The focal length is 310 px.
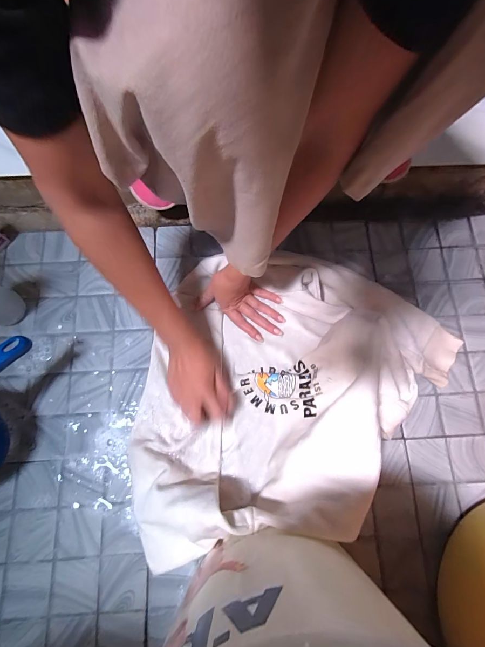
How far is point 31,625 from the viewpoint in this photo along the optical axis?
17.22 inches

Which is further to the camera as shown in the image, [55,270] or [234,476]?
[55,270]

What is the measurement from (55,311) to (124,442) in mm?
254

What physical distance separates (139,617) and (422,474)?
45.5 cm

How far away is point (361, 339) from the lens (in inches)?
16.63

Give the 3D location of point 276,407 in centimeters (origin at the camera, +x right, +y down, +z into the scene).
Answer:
(5.6, 13.4, 50.0)

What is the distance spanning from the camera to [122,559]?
45.4cm

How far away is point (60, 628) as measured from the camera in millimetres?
435

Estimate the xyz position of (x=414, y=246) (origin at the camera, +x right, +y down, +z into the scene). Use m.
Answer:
(0.330, -0.147, 0.589)

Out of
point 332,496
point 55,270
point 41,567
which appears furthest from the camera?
point 55,270

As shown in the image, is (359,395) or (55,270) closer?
(359,395)

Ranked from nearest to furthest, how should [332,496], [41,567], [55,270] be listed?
[332,496] → [41,567] → [55,270]

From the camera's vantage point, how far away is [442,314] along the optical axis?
1.789 feet

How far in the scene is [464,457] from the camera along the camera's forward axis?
480mm

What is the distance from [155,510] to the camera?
425 mm

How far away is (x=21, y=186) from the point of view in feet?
1.821

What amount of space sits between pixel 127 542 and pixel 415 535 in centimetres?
41.9

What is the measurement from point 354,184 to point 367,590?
1.279 feet

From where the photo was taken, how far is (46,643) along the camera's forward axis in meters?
0.431

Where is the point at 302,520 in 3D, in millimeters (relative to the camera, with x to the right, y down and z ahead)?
(78, 251, 398)

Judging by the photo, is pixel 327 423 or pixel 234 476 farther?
pixel 234 476

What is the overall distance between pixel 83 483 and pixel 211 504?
0.723 feet

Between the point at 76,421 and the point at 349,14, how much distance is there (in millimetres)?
565
